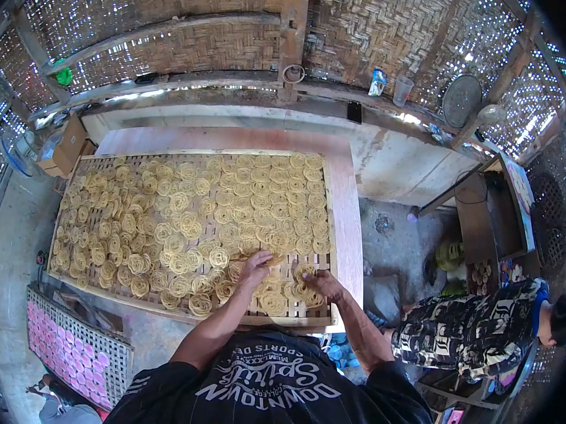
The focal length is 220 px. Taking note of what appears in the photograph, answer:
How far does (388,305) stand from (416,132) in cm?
102.4

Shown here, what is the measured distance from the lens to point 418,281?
1.308 metres

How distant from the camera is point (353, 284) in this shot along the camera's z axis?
64.4 centimetres

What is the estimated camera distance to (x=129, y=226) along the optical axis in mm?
602

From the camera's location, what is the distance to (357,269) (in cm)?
66.8

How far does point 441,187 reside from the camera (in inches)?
48.06

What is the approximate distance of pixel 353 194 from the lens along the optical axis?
30.38 inches

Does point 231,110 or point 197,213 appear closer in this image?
point 197,213

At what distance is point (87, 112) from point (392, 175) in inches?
72.54

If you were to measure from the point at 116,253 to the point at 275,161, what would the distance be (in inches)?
25.87

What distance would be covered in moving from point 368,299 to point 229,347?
1051 millimetres

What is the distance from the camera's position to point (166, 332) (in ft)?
3.502

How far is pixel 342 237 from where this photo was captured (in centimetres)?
70.4

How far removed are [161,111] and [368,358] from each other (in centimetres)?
118.6

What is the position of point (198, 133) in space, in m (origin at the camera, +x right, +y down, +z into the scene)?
(-0.343, -0.325, 0.802)

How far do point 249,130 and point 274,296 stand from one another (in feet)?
2.063

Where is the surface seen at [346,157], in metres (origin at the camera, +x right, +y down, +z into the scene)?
(0.254, -0.213, 0.822)

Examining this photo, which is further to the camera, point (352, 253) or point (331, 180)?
point (331, 180)

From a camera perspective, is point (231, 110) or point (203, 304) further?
point (231, 110)

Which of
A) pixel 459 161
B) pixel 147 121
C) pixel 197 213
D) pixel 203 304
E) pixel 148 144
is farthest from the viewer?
pixel 459 161

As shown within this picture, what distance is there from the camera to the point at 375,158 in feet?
3.581

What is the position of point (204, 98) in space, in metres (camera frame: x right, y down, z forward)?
(-0.332, -0.498, 0.808)

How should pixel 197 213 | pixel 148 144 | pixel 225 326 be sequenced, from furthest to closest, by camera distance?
1. pixel 148 144
2. pixel 197 213
3. pixel 225 326
